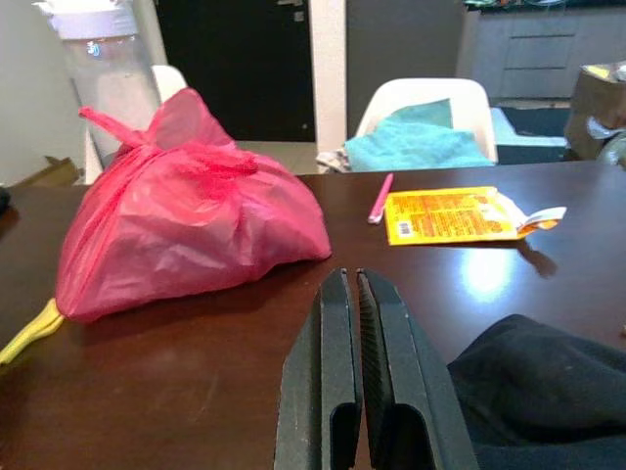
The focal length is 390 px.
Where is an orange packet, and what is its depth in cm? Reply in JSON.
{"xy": [445, 213], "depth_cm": 41.2}
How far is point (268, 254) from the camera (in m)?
0.313
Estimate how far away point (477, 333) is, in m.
0.281
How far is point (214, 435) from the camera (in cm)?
22.5
